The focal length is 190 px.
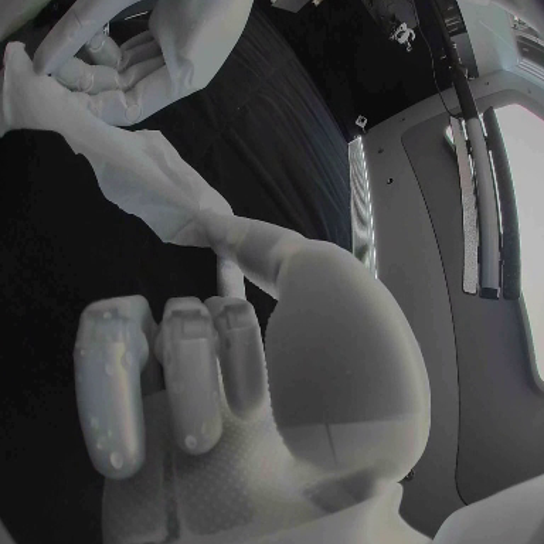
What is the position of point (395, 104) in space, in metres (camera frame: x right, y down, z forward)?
(1.690, -1.837, 1.913)

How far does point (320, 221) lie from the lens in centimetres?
136.3

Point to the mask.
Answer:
(145, 182)

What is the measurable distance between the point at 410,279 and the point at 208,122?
154.3 centimetres

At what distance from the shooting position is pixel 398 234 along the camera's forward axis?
4.806 ft

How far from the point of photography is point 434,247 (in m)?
1.17

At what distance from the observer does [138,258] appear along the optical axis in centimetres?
43.6

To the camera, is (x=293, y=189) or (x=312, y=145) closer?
(x=293, y=189)

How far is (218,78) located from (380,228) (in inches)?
64.18

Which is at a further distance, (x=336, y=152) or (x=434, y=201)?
(x=336, y=152)

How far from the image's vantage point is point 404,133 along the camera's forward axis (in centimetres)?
179.1

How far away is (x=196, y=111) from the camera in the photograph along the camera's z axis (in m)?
0.67

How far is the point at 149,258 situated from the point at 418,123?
2799 mm

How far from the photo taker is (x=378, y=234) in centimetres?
163.0

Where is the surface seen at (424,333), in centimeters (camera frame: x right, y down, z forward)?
(102.7, 32.2, 102.3)

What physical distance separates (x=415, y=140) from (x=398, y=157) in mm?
283

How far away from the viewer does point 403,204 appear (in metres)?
1.53

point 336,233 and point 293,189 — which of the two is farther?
point 336,233
